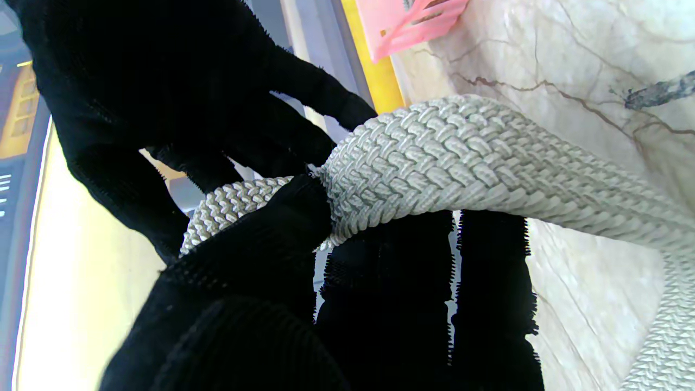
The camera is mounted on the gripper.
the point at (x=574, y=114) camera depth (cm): 16.4
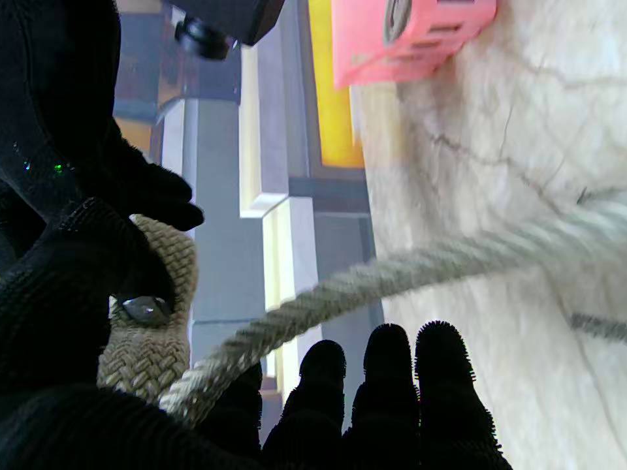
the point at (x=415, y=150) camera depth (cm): 35.4
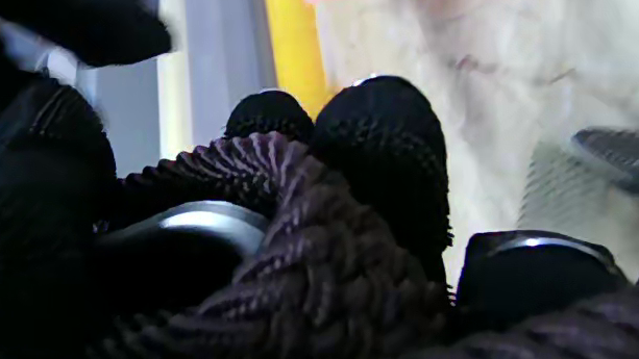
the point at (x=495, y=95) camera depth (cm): 31.4
